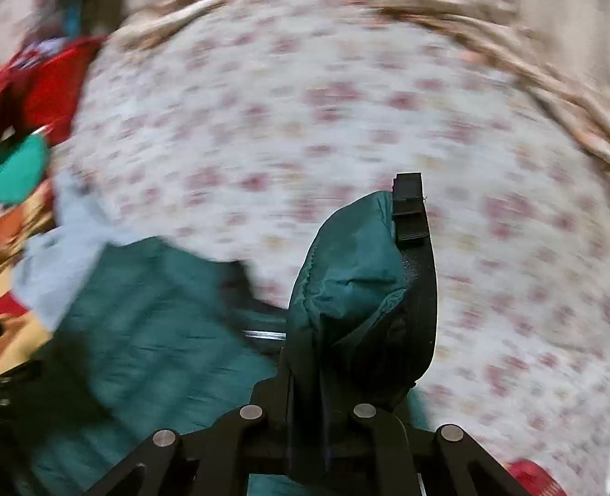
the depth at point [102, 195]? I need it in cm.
43.2 cm
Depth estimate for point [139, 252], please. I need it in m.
0.329 m
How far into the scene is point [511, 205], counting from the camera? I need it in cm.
27.9 cm
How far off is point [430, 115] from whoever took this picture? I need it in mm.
294 mm
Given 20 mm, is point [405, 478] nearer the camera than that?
No
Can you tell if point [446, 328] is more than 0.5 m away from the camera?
No
